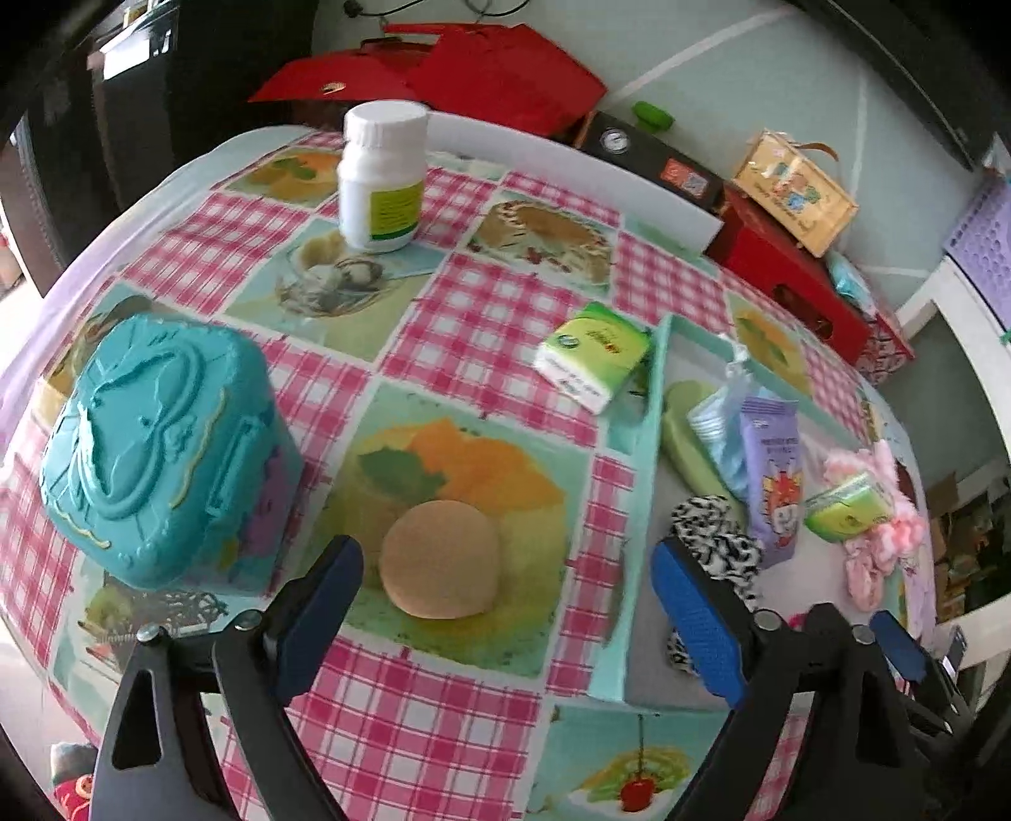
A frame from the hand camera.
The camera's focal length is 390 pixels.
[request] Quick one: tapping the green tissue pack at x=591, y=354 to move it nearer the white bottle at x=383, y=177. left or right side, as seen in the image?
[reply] right
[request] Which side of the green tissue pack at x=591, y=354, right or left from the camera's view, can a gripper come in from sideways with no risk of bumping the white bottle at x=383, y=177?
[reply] right
